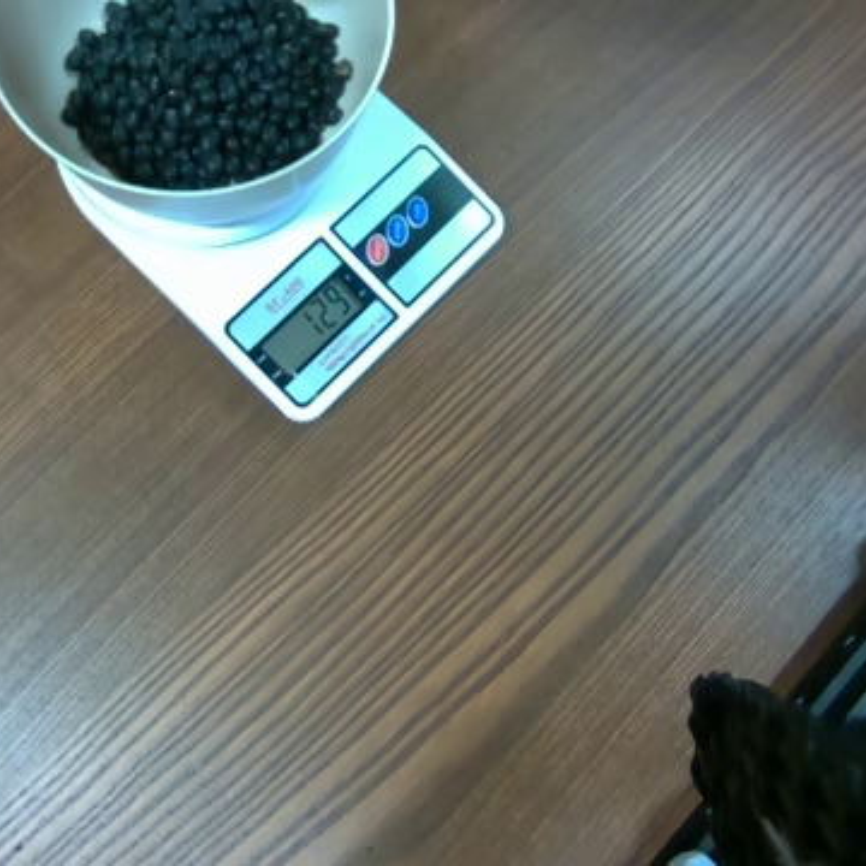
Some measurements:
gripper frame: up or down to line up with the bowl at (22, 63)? For pointing at the bowl at (22, 63), the required vertical shift in the gripper frame is up.
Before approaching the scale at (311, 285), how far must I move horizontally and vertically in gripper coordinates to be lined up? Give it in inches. The alignment correction needed for the scale at (311, 285) in the gripper's frame is 0.7 in to the left and 1.2 in down.
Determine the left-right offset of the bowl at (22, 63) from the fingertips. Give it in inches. To be in line with the bowl, the fingertips should slide 5.5 in to the left.
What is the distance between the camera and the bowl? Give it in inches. In camera coordinates, the bowl has a depth of 13.0 in.
